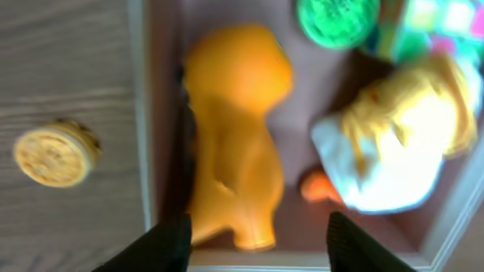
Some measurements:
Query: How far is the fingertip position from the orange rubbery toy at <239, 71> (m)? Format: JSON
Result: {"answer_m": 0.082}
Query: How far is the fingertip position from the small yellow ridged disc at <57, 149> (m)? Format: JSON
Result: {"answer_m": 0.185}
